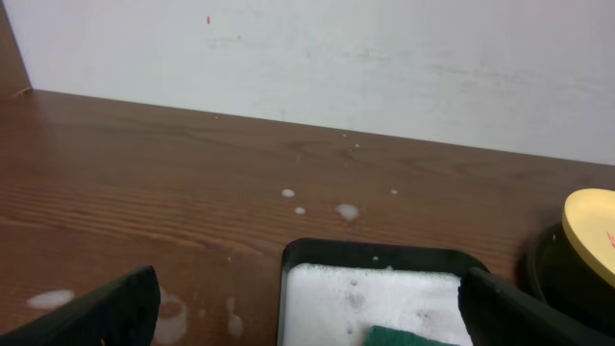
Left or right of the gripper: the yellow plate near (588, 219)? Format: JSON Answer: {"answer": "right"}
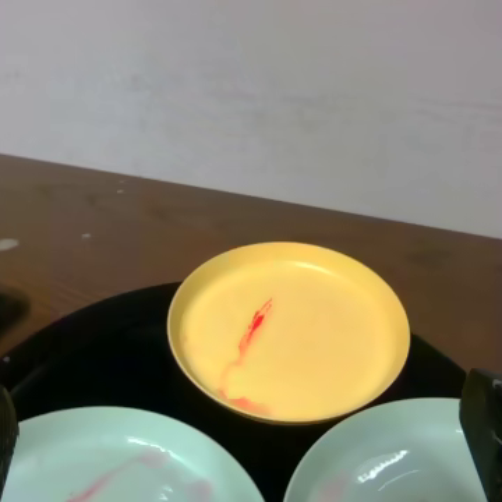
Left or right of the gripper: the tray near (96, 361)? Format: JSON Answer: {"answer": "left"}
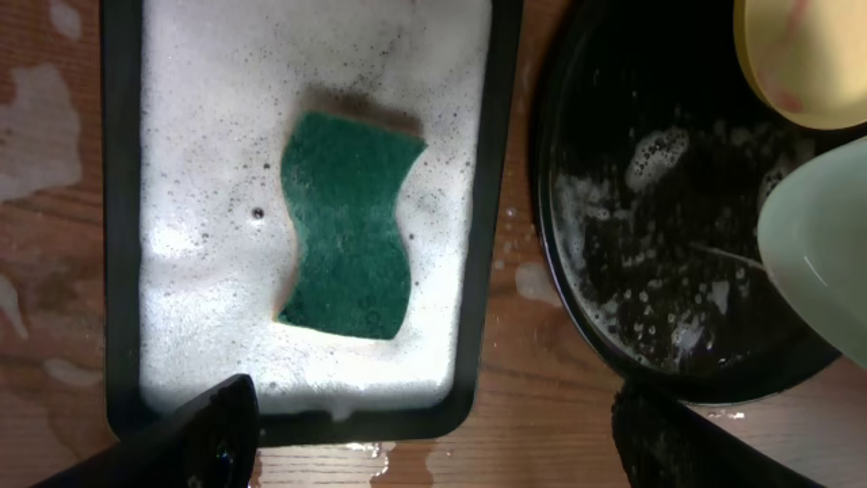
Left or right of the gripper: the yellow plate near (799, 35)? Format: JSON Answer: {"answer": "right"}
